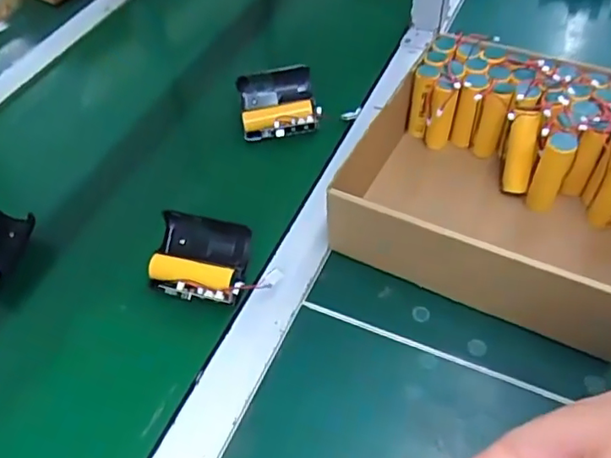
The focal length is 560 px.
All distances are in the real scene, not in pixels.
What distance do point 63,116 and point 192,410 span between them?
63.0 centimetres

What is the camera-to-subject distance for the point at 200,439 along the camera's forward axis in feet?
1.248

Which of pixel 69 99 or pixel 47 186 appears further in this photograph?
pixel 47 186

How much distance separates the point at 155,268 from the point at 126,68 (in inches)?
20.59

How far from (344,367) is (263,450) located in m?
0.086

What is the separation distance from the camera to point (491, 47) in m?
0.528

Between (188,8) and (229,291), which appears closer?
(229,291)

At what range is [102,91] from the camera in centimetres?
85.5

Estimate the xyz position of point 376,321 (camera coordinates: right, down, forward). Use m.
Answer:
(0.055, 0.072, 0.438)

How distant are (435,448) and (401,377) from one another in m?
0.054

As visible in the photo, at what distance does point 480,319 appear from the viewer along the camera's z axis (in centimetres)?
43.3

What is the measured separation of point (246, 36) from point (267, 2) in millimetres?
88

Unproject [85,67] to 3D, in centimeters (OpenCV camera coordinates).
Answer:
(-32.8, -24.1, 80.9)

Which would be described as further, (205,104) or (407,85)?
(205,104)

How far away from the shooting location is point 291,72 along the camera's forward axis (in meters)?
0.580

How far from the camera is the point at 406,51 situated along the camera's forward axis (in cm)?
66.5

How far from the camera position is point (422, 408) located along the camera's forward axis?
1.302 feet

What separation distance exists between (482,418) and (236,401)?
0.561 feet

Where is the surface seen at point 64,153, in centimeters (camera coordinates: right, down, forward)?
(-40.4, -12.7, 90.7)

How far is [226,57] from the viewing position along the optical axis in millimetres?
1031

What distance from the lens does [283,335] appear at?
16.85 inches

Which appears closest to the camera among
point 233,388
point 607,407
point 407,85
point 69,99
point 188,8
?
point 607,407

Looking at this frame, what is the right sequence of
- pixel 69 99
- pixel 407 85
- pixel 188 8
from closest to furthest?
pixel 407 85, pixel 69 99, pixel 188 8
